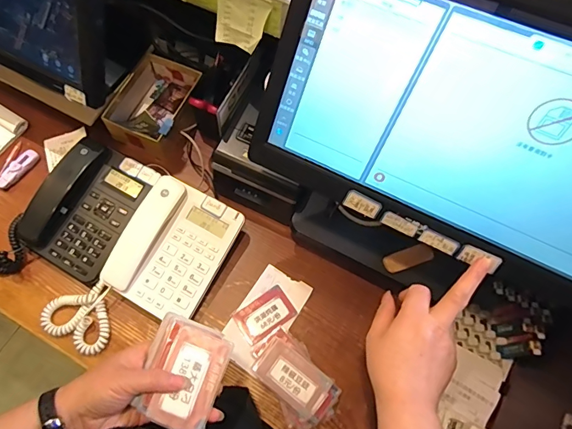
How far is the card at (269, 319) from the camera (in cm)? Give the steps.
Opposite edges: (241, 331), (289, 299)
True size ≈ 8.7 cm
Size in pixels = √((289 - 241)² + (331 - 299)²) = 58 px
Focal length ≈ 410 px
Depth = focal length · true size / size in pixels = 410 · 8.7 / 58 = 61.5 cm
